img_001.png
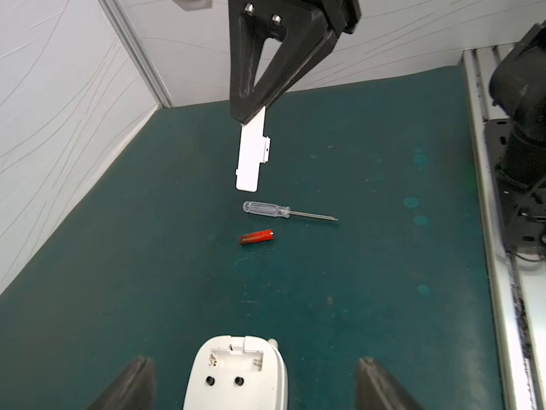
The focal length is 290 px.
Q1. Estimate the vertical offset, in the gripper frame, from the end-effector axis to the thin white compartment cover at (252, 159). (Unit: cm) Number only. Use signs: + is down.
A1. -3.2

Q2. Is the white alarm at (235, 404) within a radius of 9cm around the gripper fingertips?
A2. No

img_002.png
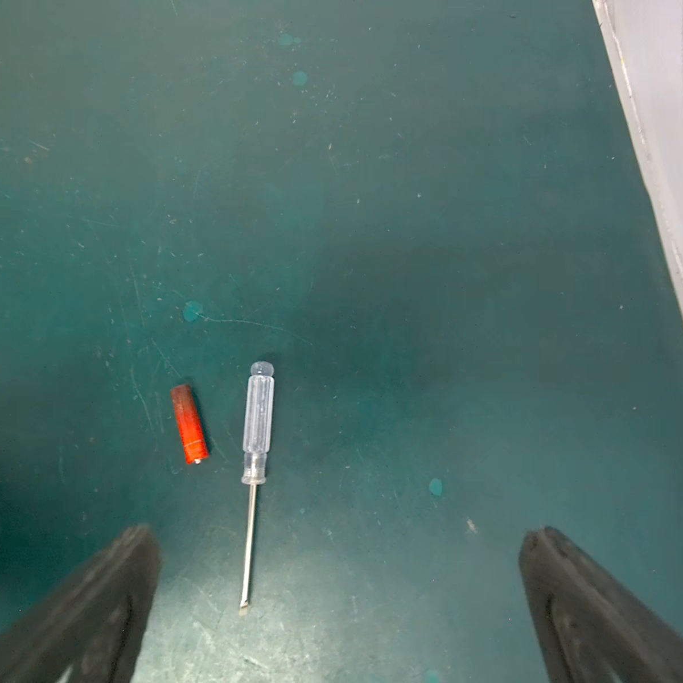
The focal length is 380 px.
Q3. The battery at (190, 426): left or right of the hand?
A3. left

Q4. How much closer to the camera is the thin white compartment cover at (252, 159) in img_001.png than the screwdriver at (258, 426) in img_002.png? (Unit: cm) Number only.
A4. 8.6

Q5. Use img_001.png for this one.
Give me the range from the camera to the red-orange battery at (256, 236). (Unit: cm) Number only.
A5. 40.6

